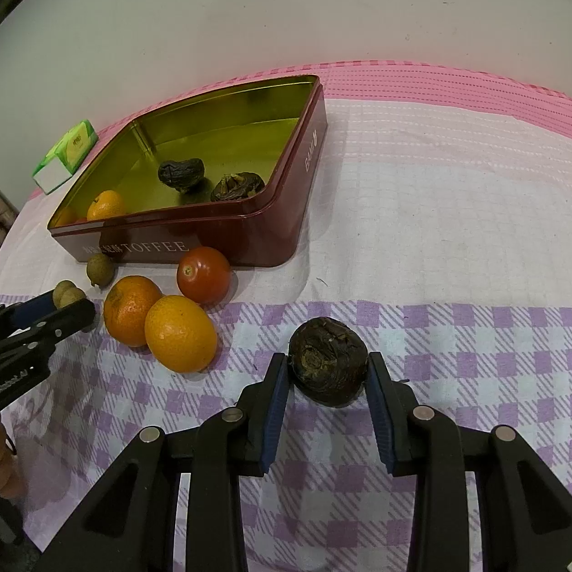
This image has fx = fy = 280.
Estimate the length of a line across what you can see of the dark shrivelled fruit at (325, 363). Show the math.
Real span ≈ 3.5 cm
Opposite edges: (311, 399), (343, 323)
Apparent span = √((343 − 311)² + (399 − 323)²) = 82 px
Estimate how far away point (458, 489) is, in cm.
4.7
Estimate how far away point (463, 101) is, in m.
0.250
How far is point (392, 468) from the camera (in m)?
0.065
